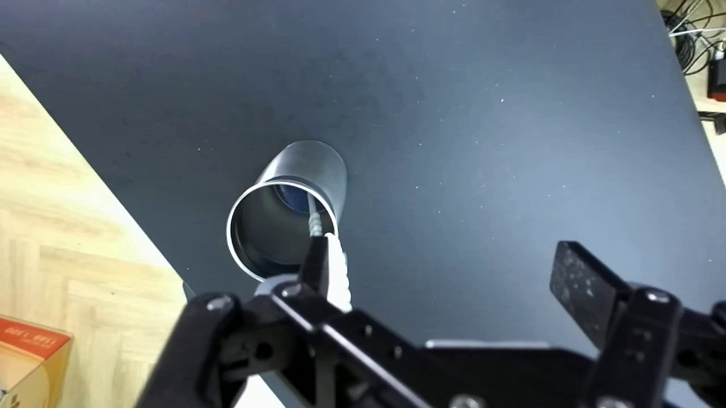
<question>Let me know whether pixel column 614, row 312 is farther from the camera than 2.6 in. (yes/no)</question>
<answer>Yes</answer>
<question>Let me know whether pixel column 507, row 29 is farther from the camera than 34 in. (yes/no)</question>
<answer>No</answer>
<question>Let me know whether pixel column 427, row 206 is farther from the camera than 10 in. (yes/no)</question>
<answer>Yes</answer>
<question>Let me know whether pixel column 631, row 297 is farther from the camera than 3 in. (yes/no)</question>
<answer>Yes</answer>
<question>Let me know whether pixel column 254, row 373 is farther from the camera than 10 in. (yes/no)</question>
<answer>No</answer>
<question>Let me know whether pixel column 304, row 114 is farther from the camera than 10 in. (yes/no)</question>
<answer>Yes</answer>
